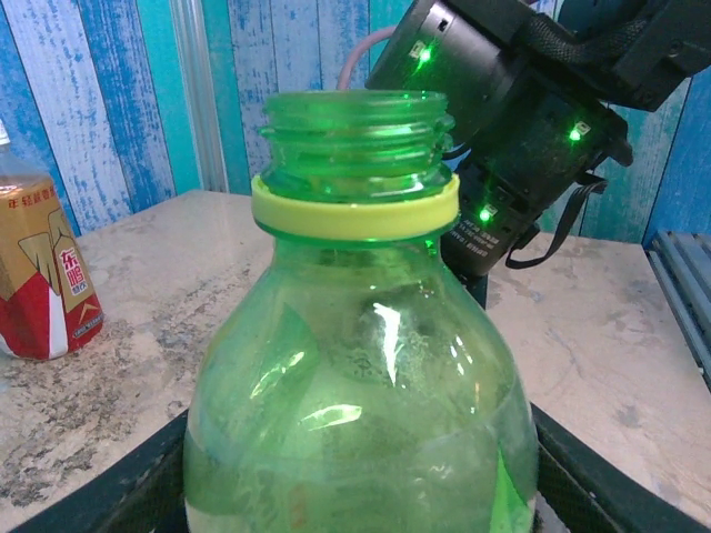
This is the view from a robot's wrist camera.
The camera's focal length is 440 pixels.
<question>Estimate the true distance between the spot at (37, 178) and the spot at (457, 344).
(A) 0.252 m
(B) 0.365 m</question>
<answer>B</answer>
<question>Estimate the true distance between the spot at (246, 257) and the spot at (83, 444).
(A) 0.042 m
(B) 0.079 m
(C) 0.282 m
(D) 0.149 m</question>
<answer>C</answer>
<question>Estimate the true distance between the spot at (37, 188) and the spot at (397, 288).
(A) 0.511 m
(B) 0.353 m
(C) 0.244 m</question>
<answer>B</answer>
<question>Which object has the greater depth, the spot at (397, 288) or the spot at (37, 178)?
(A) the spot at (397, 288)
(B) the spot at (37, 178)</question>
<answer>B</answer>
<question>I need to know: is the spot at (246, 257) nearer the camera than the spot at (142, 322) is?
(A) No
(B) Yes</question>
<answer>A</answer>
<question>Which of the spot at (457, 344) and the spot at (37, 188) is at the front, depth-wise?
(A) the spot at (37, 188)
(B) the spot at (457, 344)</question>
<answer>B</answer>
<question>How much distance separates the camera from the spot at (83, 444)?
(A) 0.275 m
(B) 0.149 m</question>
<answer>A</answer>
